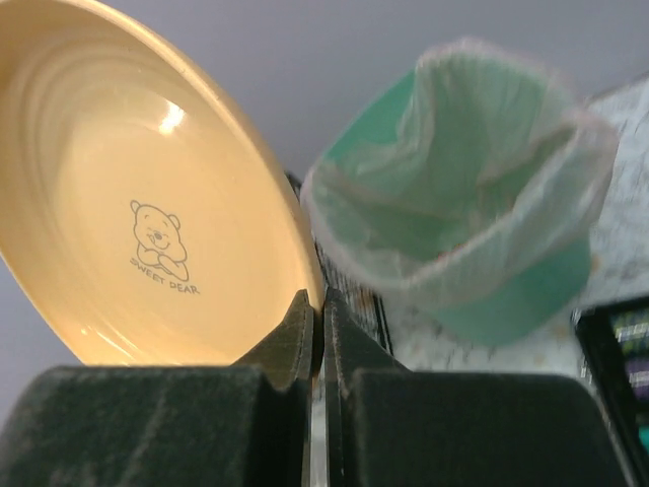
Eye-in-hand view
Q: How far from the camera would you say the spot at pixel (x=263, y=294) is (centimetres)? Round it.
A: The range from the camera to the spot at pixel (x=263, y=294) is 17 cm.
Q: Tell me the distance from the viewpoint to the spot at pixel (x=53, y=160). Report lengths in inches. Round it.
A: The spot at pixel (x=53, y=160) sits 7 in from the camera.
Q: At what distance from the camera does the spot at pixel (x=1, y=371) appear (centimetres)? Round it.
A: From the lens, the spot at pixel (x=1, y=371) is about 71 cm away.
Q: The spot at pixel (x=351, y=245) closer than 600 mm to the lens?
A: yes
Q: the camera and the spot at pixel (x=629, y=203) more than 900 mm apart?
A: no
